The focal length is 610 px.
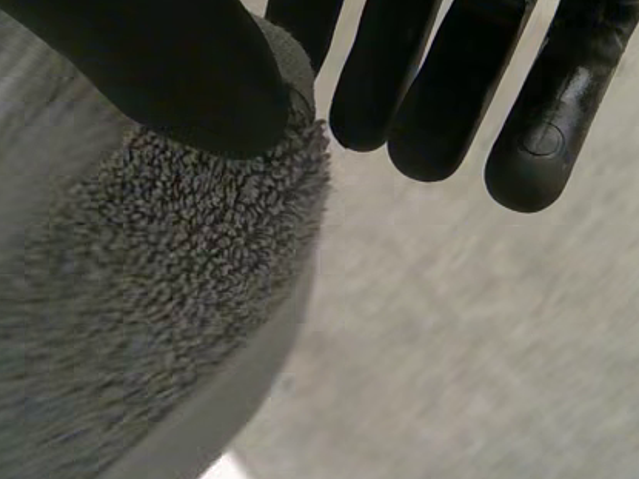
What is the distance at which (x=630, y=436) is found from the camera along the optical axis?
0.615 metres

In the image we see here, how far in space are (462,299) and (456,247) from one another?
56 mm

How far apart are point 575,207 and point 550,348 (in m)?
0.149

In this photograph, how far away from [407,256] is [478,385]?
6.14 inches

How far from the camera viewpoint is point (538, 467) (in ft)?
2.110

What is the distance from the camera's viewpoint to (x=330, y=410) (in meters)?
0.698

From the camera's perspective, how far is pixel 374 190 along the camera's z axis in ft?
2.170

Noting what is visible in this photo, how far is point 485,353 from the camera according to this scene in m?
0.648

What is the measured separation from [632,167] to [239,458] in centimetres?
53.9

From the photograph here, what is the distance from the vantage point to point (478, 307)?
645 mm

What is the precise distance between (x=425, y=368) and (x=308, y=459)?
0.572 ft

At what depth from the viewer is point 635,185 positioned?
0.589 metres

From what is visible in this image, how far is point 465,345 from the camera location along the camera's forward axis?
0.652 m

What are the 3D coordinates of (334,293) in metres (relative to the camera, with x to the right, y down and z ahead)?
(0.018, 0.059, 0.684)

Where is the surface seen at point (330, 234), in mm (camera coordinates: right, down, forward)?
(13, -6, 681)

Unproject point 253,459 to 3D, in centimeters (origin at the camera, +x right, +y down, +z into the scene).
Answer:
(-7.6, 25.5, 72.8)

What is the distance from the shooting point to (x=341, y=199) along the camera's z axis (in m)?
0.673

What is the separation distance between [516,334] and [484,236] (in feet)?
0.355
